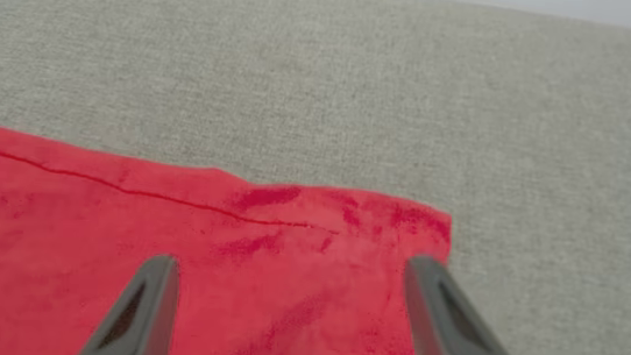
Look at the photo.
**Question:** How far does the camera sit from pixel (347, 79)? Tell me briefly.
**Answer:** The distance from the camera to pixel (347, 79) is 25.1 centimeters.

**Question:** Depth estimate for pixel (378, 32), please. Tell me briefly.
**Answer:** The camera depth at pixel (378, 32) is 28.8 centimeters.

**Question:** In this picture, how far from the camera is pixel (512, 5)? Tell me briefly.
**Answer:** Pixel (512, 5) appears at a camera distance of 49.0 centimeters.

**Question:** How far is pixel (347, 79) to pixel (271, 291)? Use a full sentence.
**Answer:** The real-world distance between pixel (347, 79) and pixel (271, 291) is approximately 11.6 centimeters.

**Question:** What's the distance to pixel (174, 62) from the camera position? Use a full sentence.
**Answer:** From the viewpoint of this photo, pixel (174, 62) is 24.8 centimeters away.

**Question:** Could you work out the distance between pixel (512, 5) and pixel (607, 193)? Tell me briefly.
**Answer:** The distance separating pixel (512, 5) and pixel (607, 193) is roughly 31.5 centimeters.

